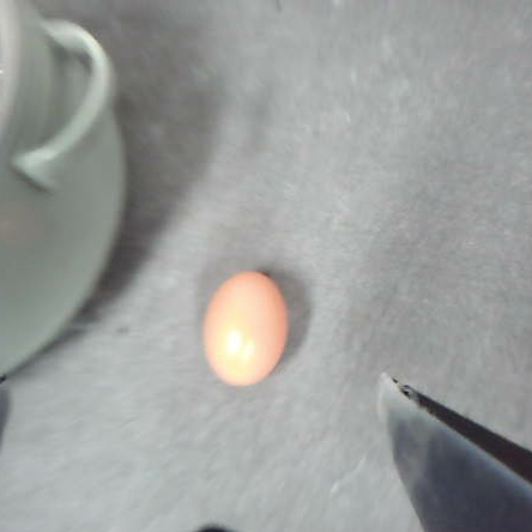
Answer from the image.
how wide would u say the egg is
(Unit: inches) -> 1.7
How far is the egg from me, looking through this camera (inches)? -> 10.5
